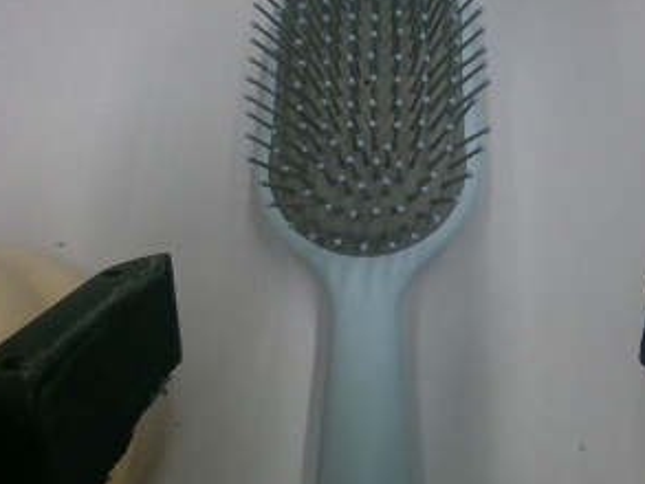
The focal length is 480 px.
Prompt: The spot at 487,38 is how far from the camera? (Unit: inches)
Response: 6.7 inches

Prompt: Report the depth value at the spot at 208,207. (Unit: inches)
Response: 6.9 inches

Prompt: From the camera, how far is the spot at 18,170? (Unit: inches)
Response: 7.5 inches

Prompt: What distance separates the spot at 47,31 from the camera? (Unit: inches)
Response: 8.0 inches

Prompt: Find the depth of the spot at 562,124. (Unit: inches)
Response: 6.3 inches

